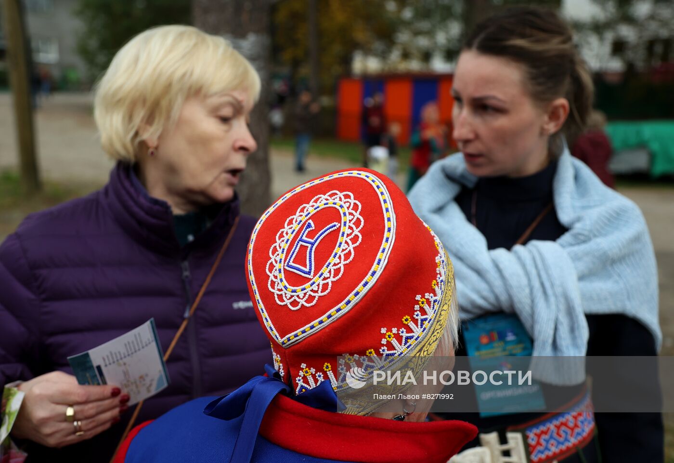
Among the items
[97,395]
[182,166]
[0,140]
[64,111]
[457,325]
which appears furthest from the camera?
[64,111]

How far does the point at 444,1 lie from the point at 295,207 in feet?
101

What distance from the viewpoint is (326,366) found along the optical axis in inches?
40.4

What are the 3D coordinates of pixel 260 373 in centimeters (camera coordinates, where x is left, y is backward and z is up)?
(25, -189, -46)

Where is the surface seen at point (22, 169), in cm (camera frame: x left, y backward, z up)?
(470, -870, 92)

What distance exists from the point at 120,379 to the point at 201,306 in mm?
315

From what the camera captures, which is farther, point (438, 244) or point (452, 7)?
point (452, 7)

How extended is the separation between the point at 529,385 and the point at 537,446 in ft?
0.58

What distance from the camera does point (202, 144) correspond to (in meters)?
1.86

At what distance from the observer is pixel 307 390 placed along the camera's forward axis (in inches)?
40.4

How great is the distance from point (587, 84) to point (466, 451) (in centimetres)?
125

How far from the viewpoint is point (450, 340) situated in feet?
3.82

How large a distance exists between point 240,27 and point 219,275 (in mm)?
1959

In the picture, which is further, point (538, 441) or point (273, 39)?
point (273, 39)

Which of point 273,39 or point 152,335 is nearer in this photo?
point 152,335

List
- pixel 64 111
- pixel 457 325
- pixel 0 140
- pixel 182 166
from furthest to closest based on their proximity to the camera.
pixel 64 111, pixel 0 140, pixel 182 166, pixel 457 325

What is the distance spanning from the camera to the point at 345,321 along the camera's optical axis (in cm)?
96

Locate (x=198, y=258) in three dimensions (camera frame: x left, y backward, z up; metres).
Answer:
(0.44, -1.84, -0.09)

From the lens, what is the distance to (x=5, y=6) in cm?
810

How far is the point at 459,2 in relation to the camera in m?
29.2

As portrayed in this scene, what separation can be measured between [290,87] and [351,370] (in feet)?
88.7

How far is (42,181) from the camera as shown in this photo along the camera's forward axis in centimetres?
972

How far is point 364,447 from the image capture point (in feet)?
3.38
